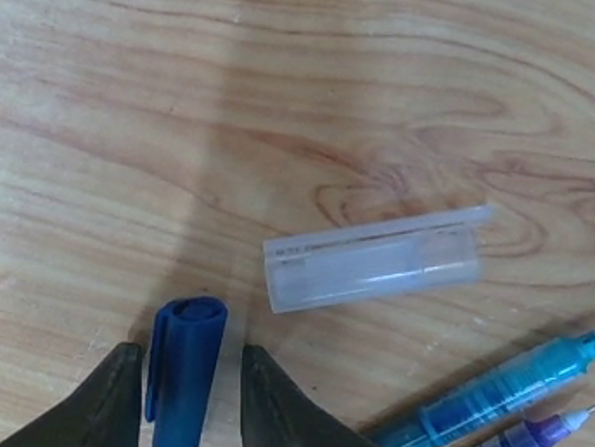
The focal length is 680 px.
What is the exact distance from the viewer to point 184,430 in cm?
14.4

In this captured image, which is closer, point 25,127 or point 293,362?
point 25,127

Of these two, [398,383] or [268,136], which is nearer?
[268,136]

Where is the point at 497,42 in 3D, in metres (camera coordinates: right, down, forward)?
(0.034, -0.031, 0.124)

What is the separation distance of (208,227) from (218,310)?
0.057ft

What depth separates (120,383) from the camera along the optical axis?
114 millimetres

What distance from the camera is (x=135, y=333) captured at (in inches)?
5.69

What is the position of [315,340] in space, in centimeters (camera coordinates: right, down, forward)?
(0.4, 2.6, 14.8)

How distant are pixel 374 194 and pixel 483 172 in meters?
0.020

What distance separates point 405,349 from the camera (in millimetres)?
150

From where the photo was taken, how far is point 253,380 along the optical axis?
0.121 meters

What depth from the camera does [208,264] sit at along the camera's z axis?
138 mm

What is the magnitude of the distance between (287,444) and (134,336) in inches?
2.58

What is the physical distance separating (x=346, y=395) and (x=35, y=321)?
2.85 inches

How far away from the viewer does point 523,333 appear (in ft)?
0.493

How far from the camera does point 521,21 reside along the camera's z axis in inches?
4.84

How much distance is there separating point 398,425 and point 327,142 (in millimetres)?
68

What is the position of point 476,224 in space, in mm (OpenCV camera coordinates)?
(33, 0, 133)

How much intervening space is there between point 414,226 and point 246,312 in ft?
0.129

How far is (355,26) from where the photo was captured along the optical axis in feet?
0.397
